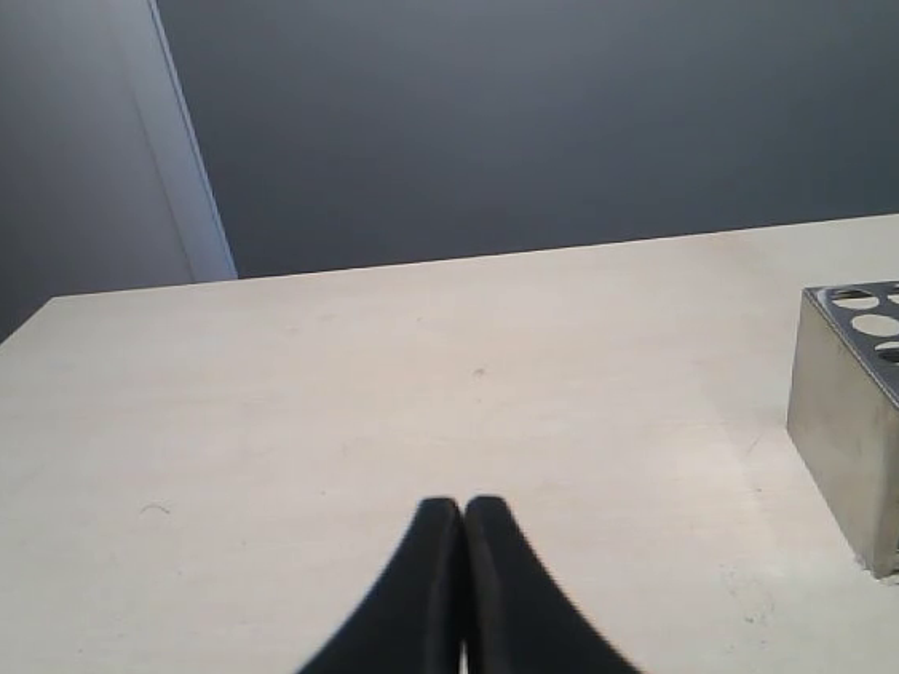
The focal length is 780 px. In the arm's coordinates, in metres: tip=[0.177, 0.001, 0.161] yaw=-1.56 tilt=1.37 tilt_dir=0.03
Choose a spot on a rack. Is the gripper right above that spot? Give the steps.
Rack: pixel (847, 416)
Going straight down, the gripper lands: below the picture
Error right in the picture ≈ 0.165 m
Error up in the picture ≈ 0.205 m
Picture right, in the arm's axes = (cos(yaw), sin(yaw)) = (cos(-1.56), sin(-1.56)) = (0.011, -1.000)
Picture up, in the arm's axes = (-sin(yaw), cos(yaw)) = (1.000, 0.011)
Move = error right × picture right + error up × picture up = 0.165 × (0.011, -1.000) + 0.205 × (1.000, 0.011) = (0.207, -0.163) m
Goal = tip + move = (0.177, 0.001) + (0.207, -0.163) = (0.384, -0.162) m
Distance to move = √(0.207² + (-0.163)²) = 0.263 m
Lined up (within 0.02 m)? 0.263 ≥ 0.02, so no
